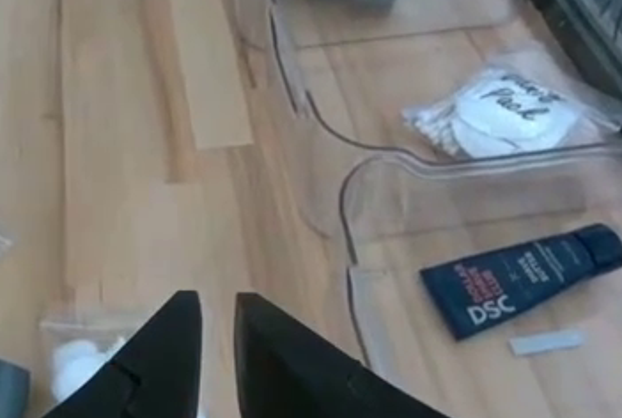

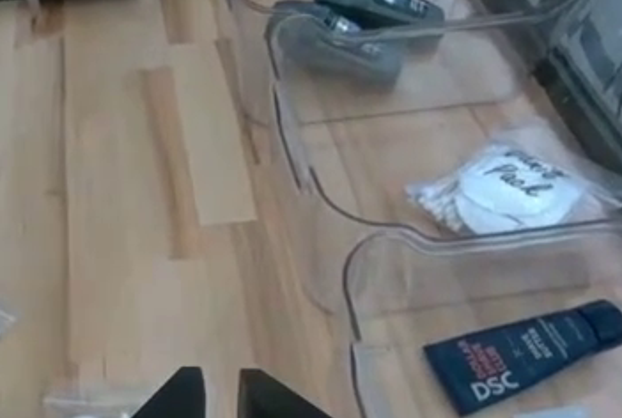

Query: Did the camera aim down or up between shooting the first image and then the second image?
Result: up
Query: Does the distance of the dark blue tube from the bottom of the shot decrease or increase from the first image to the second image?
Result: decrease
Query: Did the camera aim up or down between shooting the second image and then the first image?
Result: down
